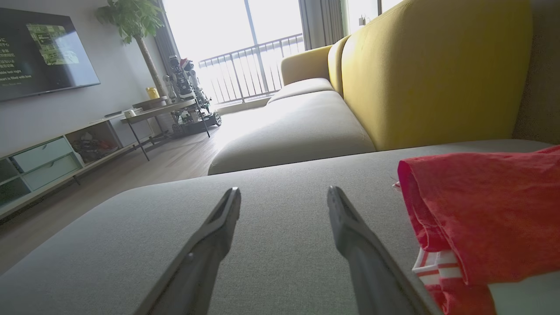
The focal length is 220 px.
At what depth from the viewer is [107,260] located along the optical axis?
322 mm

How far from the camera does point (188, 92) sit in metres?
2.867

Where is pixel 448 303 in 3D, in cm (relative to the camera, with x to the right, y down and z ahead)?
(14.1, 10.8, 17.4)

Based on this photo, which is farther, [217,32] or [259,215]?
[217,32]

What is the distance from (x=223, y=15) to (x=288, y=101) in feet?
10.525

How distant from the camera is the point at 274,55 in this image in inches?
145.92

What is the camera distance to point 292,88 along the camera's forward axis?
204.6cm

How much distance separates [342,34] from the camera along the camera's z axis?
324.4cm

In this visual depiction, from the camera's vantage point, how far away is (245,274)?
0.244 meters

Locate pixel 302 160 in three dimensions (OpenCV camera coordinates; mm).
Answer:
(68, -46, 668)

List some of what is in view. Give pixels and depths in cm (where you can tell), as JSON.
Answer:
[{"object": "long sofa", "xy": [297, 131], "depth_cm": 76.5}, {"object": "low cabinet", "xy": [48, 159], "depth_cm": 168.6}, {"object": "bright window", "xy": [218, 30]}, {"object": "balcony railing", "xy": [249, 72], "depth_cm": 389.6}, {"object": "small table", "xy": [162, 110], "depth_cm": 224.6}, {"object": "television", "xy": [44, 48], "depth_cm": 196.2}]

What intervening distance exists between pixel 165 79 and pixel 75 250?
3.054 m

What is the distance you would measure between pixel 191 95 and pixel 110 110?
39.90 inches

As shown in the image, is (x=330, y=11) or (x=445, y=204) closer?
(x=445, y=204)

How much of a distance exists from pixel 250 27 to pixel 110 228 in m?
4.068

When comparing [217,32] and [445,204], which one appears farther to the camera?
[217,32]

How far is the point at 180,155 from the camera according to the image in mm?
2176

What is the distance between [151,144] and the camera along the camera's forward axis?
294.6 centimetres
